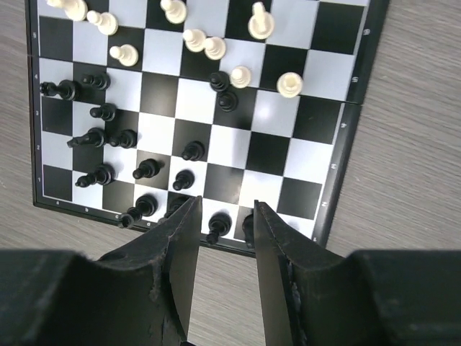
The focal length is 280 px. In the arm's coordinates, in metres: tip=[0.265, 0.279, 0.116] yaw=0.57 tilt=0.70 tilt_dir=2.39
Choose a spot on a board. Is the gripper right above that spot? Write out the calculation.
Board: at (277, 151)
Spot straight below the gripper: (248, 174)
Error right in the picture ≈ 0.022 m
Error up in the picture ≈ 0.019 m
Picture right, in the arm's axes = (cos(yaw), sin(yaw)) = (cos(0.57), sin(0.57)) = (0.842, 0.540)
Picture up, in the arm's axes = (-sin(yaw), cos(yaw)) = (-0.540, 0.842)
Move = error right × picture right + error up × picture up = 0.022 × (0.842, 0.540) + 0.019 × (-0.540, 0.842) = (0.008, 0.028) m
New position = tip + move = (0.265, 0.279) + (0.008, 0.028) = (0.273, 0.307) m
Distance to move = √(0.008² + 0.028²) = 0.029 m
Lined up (within 0.02 m)? 0.029 ≥ 0.02, so no
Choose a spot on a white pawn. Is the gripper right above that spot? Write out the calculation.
White pawn: at (125, 53)
Spot straight below the gripper: (248, 174)
Error right in the picture ≈ -0.095 m
Error up in the picture ≈ 0.093 m
Picture right, in the arm's axes = (cos(yaw), sin(yaw)) = (cos(0.57), sin(0.57)) = (0.842, 0.540)
Picture up, in the arm's axes = (-sin(yaw), cos(yaw)) = (-0.540, 0.842)
Move = error right × picture right + error up × picture up = -0.095 × (0.842, 0.540) + 0.093 × (-0.540, 0.842) = (-0.130, 0.027) m
New position = tip + move = (0.265, 0.279) + (-0.130, 0.027) = (0.135, 0.306) m
Distance to move = √((-0.130)² + 0.027²) = 0.133 m
Lined up (within 0.02 m)? 0.133 ≥ 0.02, so no
